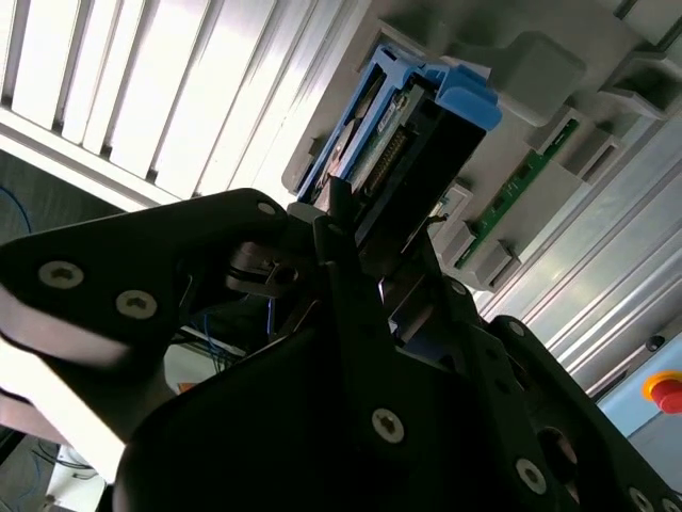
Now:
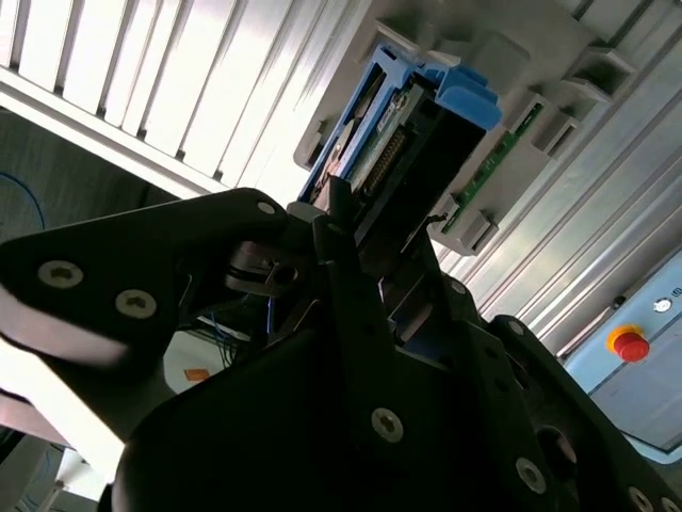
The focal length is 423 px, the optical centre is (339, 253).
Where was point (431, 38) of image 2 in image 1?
[443, 41]
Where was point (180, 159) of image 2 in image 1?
[151, 181]
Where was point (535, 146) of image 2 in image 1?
[566, 168]
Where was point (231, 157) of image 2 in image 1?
[210, 178]
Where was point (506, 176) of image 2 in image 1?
[530, 202]
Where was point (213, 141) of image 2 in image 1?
[189, 160]
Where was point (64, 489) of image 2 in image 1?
[55, 503]
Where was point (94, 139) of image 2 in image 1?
[51, 157]
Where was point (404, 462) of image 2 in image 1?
on the gripper
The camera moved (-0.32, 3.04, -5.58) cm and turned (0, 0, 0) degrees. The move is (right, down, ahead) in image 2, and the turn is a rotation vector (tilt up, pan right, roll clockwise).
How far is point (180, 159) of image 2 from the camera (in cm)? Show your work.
In image 1: (151, 181)
Lens distortion: small
Without the rotation = (151, 181) rotated by (0, 0, 0) degrees = (151, 181)
Shift in x = 151 − 180 = -29 px
Pixels from centre = 151 − 339 = -188 px
Depth = (focal length × move right − pixels from centre × move ahead) ÷ shift = (423 × (-0.32) − (-188) × (-5.58)) ÷ (-29) = (-135.36 − 1049.04) ÷ (-29) = -1184.4 ÷ (-29) = 40.8 cm
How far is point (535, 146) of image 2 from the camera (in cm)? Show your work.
In image 1: (566, 168)
Lens distortion: small
Without the rotation = (566, 168) rotated by (0, 0, 0) degrees = (566, 168)
Shift in x = 566 − 535 = 31 px
Pixels from centre = 566 − 339 = 227 px
Depth = (focal length × move right − pixels from centre × move ahead) ÷ shift = (423 × (-0.32) − 227 × (-5.58)) ÷ 31 = (-135.36 − (-1266.66)) ÷ 31 = 1131.3 ÷ 31 = 36.5 cm
